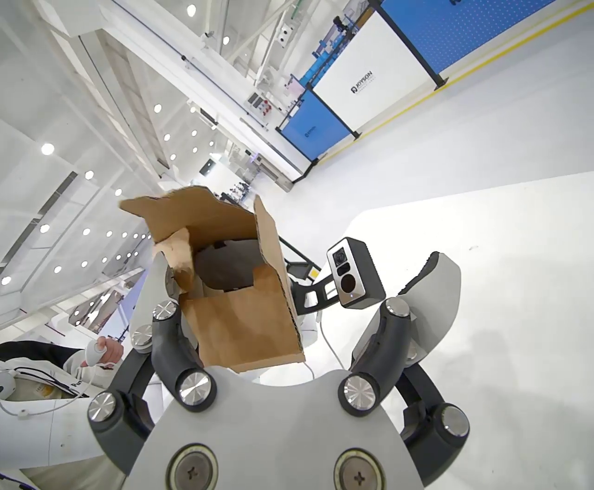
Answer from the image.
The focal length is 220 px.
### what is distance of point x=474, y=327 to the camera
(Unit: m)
roughly 0.281 m

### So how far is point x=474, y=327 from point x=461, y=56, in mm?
roughly 2951 mm

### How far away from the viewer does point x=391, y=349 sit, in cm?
roughly 7.0 cm

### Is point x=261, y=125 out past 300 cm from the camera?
yes

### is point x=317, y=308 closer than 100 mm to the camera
no

